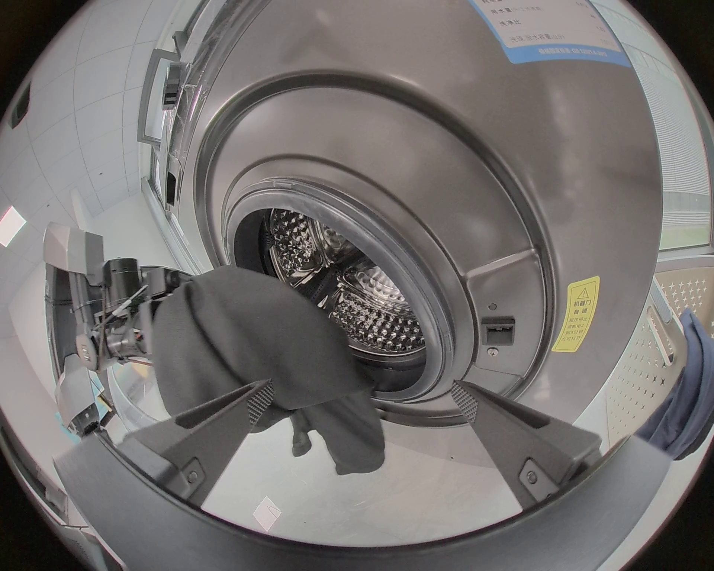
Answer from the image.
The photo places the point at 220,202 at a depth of 185 mm.
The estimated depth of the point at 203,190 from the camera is 185 mm.
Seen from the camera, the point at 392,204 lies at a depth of 101 mm.
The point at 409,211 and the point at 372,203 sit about 22 mm from each other.
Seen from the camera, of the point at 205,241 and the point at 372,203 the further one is the point at 205,241.
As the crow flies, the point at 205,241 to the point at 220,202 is 126 mm.
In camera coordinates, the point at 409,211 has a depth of 99 mm.
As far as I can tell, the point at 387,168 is 89 mm from the camera.
